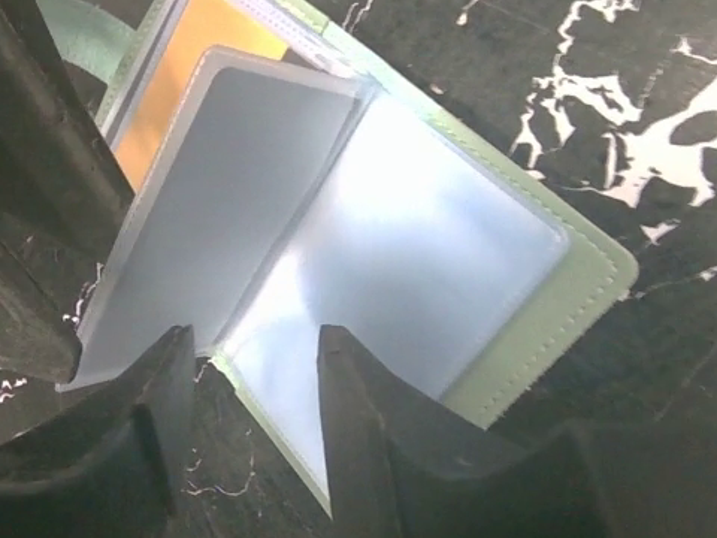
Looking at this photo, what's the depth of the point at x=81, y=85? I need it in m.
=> around 0.221 m
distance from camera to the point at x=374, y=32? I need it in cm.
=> around 17.4 cm
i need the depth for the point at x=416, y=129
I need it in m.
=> around 0.157 m
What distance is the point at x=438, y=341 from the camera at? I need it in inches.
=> around 6.1 in
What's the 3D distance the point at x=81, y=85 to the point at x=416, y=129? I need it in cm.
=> around 13.4 cm
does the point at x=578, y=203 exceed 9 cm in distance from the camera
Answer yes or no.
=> yes
